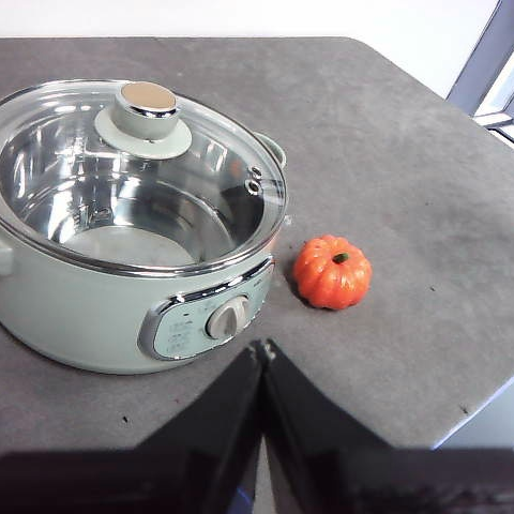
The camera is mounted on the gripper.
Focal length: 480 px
**Question:** How far ahead, along the approach direction, is the orange pumpkin from the gripper fingers?
**Answer:** around 34.0 cm

**Question:** How much left-right adjustment before the fingers are lined up with the pot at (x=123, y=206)?
**Answer:** left by 14.0 cm

**Question:** Which way to the lid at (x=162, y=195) from the tool tip, left or right?
**Answer:** left

